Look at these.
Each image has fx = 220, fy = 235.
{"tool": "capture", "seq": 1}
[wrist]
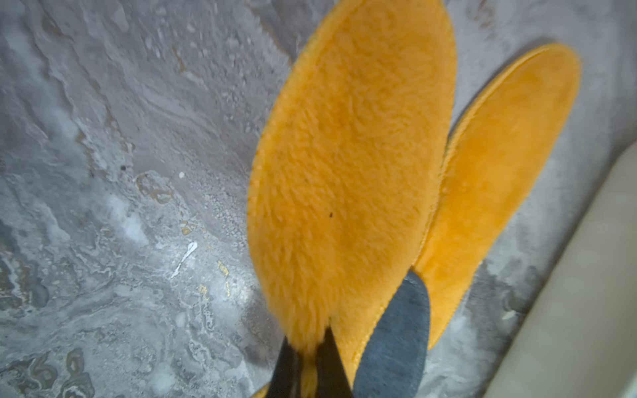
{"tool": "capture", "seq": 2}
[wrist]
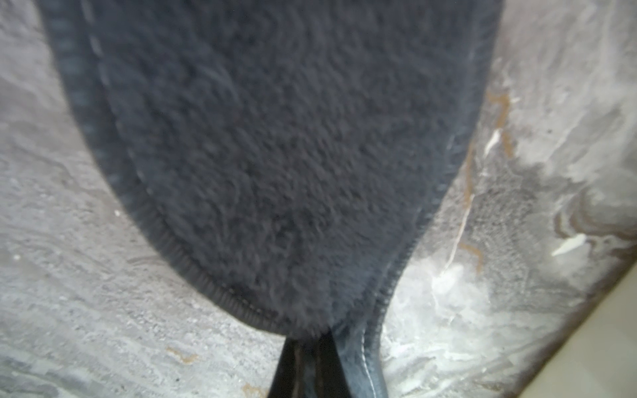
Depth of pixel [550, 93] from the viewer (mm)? 63
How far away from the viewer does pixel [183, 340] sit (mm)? 95
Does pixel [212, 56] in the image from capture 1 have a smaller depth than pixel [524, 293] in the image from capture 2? no
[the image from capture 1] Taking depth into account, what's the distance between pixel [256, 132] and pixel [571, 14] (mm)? 229
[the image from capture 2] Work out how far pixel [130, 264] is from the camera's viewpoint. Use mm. 77
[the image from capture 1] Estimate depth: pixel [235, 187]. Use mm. 142
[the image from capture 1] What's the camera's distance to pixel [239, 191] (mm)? 143
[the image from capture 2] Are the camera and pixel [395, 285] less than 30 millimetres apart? no
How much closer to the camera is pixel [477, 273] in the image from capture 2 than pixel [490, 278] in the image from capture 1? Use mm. 94
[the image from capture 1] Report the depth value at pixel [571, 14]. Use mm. 155
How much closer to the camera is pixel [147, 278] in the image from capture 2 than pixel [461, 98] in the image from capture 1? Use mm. 74
